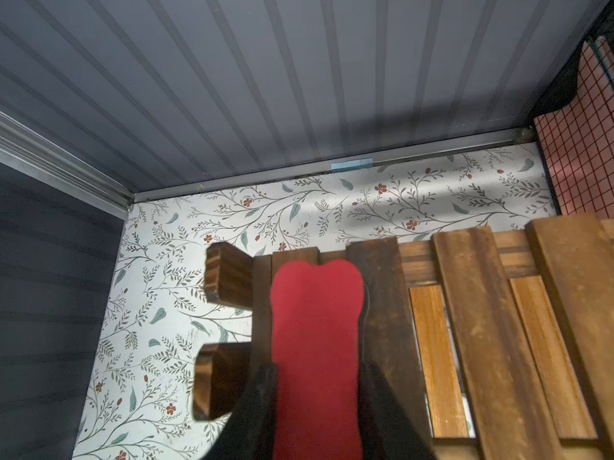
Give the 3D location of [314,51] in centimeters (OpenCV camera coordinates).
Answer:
(0.9, -20.2, 30.9)

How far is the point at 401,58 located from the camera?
316 mm

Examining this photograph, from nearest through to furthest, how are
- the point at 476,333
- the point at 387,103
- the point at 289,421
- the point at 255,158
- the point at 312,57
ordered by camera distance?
the point at 289,421
the point at 476,333
the point at 312,57
the point at 387,103
the point at 255,158

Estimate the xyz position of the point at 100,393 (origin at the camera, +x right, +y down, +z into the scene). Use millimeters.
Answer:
(-329, 243, 420)

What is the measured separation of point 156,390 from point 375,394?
450 millimetres

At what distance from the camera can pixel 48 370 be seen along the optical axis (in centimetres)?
42.1

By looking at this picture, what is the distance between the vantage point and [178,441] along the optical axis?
0.369 metres

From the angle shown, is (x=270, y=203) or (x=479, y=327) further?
(x=270, y=203)

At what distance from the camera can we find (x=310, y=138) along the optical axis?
44.3 cm

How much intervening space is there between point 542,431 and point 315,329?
0.281ft

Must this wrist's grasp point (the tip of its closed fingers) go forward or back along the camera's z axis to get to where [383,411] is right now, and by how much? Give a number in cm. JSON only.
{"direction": "back", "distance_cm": 2.7}

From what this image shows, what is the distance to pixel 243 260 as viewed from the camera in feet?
0.422

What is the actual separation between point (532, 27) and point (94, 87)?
546 mm

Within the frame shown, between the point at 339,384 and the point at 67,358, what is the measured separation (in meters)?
0.576

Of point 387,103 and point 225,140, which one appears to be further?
point 225,140

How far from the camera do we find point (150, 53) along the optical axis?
312mm

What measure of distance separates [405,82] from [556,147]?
23.1 cm

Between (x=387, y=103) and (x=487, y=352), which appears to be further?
(x=387, y=103)

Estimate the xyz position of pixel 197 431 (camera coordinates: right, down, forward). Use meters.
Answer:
(-0.154, 0.266, 0.367)

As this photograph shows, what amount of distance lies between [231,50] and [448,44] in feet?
0.848

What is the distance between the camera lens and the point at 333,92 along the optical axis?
1.182ft

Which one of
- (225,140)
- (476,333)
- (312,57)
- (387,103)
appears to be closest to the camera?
(476,333)

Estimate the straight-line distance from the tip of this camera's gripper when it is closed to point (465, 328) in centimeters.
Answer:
6.3

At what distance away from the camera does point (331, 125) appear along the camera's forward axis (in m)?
0.417

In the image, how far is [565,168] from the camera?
0.337m

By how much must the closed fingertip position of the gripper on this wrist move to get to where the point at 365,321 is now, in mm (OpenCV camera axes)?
(23, -13, 16)

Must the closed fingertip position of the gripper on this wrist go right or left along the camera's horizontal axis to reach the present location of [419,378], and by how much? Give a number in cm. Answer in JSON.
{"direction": "right", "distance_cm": 4.1}
